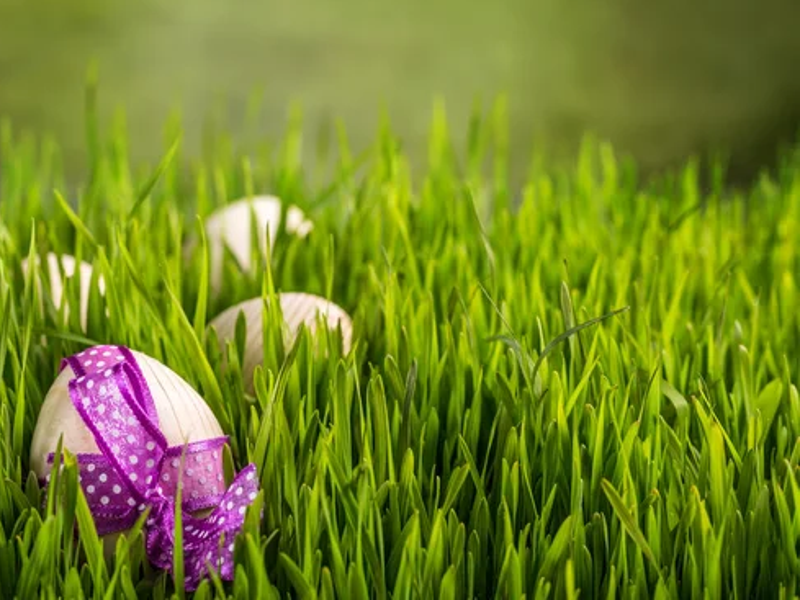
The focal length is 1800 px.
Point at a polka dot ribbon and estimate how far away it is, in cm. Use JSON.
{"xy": [154, 470], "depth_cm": 41.4}
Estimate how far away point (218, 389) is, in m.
0.438
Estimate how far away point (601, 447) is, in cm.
41.5
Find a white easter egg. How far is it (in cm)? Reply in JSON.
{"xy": [133, 450], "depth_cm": 41.2}
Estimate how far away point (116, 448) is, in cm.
41.1
